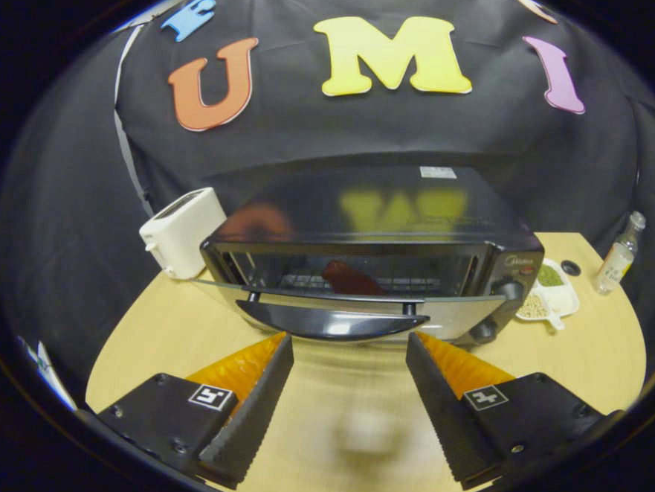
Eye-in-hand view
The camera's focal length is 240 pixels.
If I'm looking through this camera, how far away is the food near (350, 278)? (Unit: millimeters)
325 mm
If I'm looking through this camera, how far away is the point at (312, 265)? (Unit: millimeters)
392 mm
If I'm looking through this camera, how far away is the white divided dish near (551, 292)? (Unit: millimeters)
260 mm
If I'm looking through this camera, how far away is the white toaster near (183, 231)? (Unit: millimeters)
483 mm
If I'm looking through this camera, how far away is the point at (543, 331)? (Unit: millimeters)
225 mm
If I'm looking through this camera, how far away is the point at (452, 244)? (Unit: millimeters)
173 mm
